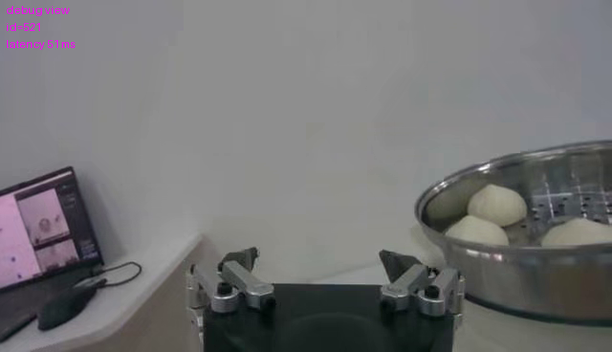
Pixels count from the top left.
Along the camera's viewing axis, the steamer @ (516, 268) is 0.274 m out.
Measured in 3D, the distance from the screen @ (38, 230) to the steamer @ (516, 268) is 0.962 m.
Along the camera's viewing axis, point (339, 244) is 0.752 m out.
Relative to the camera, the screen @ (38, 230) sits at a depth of 0.752 m.
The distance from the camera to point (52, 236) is 0.750 m.
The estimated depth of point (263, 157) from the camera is 0.725 m.
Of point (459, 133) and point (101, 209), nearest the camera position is point (459, 133).
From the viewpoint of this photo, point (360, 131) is 0.697 m away.
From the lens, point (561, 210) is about 0.435 m away.
